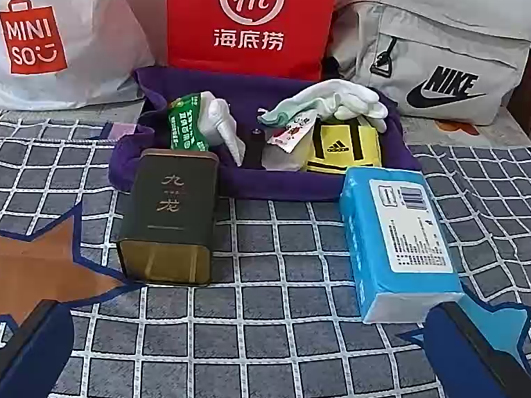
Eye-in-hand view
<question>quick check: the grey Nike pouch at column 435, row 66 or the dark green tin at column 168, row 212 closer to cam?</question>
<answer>The dark green tin sits closer.</answer>
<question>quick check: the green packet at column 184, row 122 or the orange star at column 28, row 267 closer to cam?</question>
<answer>The orange star sits closer.</answer>
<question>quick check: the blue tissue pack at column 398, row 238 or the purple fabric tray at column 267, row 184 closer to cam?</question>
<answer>The blue tissue pack sits closer.</answer>
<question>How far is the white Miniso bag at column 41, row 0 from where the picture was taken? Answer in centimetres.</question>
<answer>It's roughly 41.6 centimetres from the lens.</answer>
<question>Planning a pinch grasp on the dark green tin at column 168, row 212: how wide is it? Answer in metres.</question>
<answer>That'd be about 0.080 metres.</answer>
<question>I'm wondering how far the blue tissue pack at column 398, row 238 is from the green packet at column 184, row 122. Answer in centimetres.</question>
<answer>Somewhere around 28.6 centimetres.</answer>
